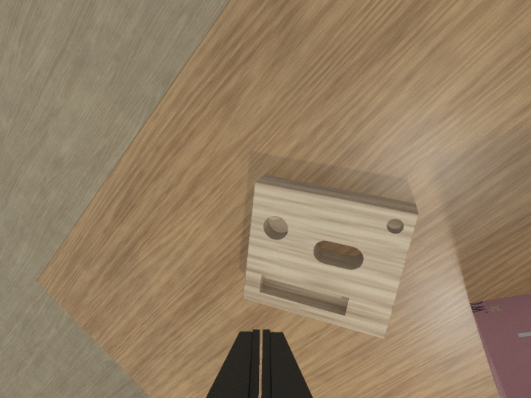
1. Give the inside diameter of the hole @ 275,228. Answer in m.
0.018
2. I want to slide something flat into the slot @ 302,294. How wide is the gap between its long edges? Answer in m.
0.015
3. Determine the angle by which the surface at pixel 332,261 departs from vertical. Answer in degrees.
1
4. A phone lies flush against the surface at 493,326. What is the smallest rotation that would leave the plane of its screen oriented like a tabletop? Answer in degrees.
90
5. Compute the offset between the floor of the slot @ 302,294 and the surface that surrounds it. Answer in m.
0.011
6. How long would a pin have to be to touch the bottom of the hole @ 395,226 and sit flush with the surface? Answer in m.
0.008
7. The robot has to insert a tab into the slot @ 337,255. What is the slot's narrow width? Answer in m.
0.017
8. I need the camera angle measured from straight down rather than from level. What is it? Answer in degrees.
25
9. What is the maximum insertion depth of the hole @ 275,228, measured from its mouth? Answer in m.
0.013
